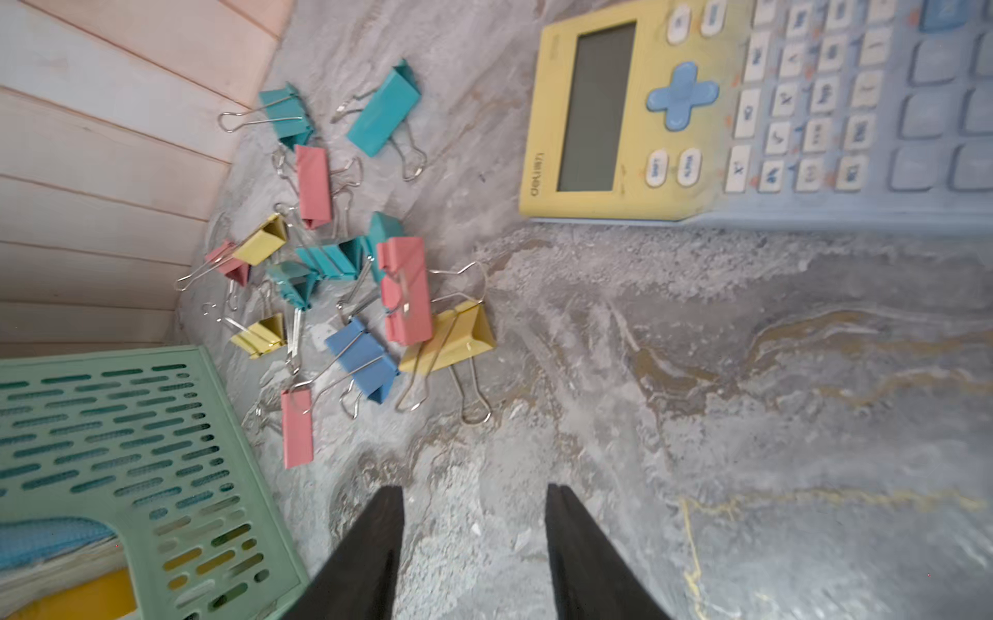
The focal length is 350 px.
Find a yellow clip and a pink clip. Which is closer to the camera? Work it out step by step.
Yellow clip: at (267, 239), depth ≈ 28.4 cm
Pink clip: at (405, 289), depth ≈ 17.7 cm
Comparison: 17.7 < 28.4
Closer to the camera: pink clip
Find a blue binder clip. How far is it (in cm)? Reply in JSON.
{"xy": [394, 99], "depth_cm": 20.4}
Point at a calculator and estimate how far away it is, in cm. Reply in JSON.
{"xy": [798, 114], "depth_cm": 10.9}
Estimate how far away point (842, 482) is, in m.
0.112
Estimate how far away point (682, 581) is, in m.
0.135
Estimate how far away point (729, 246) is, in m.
0.129
